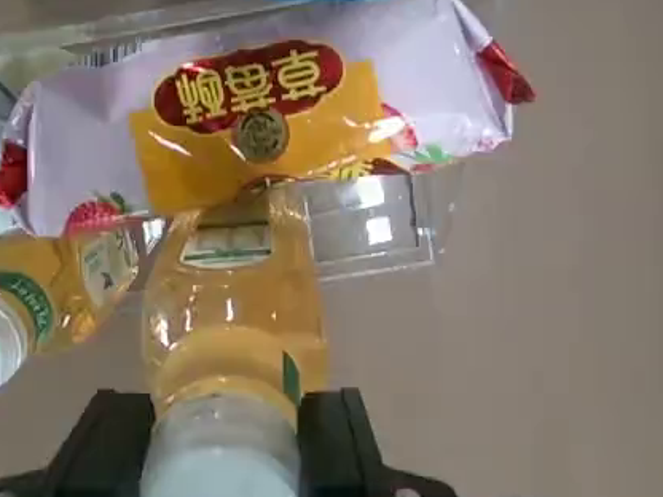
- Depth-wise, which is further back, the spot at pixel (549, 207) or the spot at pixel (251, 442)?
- the spot at pixel (549, 207)
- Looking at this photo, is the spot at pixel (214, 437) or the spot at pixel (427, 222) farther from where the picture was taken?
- the spot at pixel (427, 222)
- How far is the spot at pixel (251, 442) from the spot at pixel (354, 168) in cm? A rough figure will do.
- 12 centimetres
